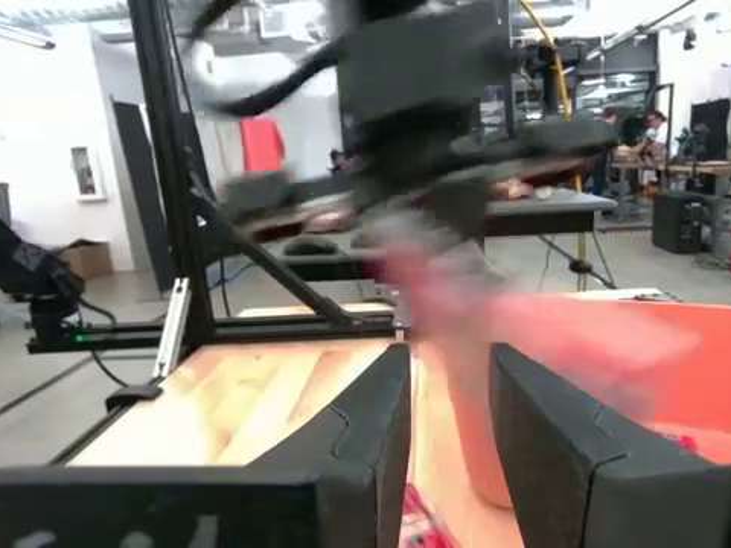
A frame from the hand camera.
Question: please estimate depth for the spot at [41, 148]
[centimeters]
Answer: Roughly 453.9 centimeters from the viewpoint.

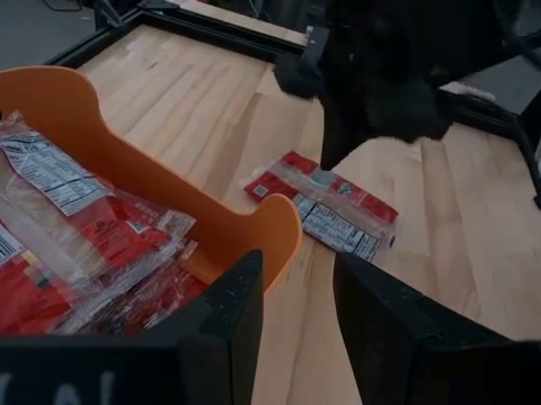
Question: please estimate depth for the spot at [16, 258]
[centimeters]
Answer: Roughly 19.3 centimeters from the viewpoint.

